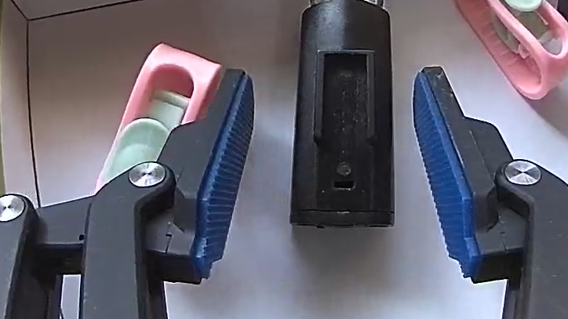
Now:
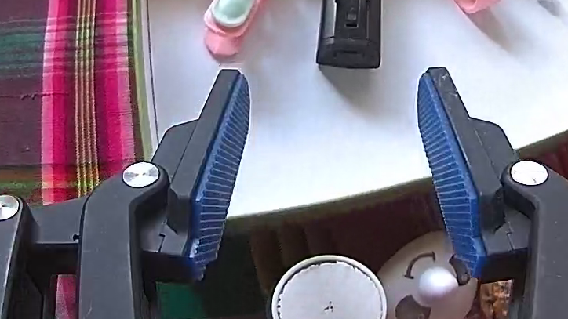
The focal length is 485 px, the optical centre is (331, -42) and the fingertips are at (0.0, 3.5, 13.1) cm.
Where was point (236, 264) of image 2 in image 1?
out of view
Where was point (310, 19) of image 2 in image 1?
[277, 142]
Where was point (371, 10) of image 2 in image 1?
[376, 156]
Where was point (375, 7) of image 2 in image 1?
[383, 141]
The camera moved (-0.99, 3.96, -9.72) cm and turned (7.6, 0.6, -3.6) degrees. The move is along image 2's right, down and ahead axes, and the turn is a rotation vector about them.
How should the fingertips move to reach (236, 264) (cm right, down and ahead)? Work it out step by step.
Same point in image 1: out of view, so can't triangulate
Estimated depth ≈ 14.3 cm
Right of the camera ≈ -3.3 cm
Down from the camera ≈ 10.7 cm
From the fingertips = (right, down, depth) − fingertips = (-3.3, 10.7, 14.3) − (0.0, 3.5, 13.1) = (-3.3, 7.2, 1.2) cm
Between the fingers? no
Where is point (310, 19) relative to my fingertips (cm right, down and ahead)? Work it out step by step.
Same point in image 1: (277, 142)
Lens distortion: small
With the camera's turn undone = (277, 142) rotated by (-7.6, -0.6, 3.6) degrees = (254, 216)
Shift in y = 216 − 19 = 197 px
Pixels from centre = 216 − (-42) = 258 px
Depth = (focal length × move down − pixels from centre × move ahead) / shift = (485 × 3.96 − 258 × (-9.72)) / 197 = (1920.6 − (-2507.76)) / 197 = 4428.36 / 197 = 22.5 cm
Right of the camera = (x − centre x) × depth / focal length = (310 − 331) × 22.5 / 485 = -1.0 cm
Down from the camera = (y − centre y) × depth / focal length = (19 − (-42)) × 22.5 / 485 = 2.8 cm
From the fingertips = (right, down, depth) − fingertips = (-1.0, 2.8, 22.5) − (0.0, 3.5, 13.1) = (-1.0, -0.7, 9.4) cm
Between the fingers? no
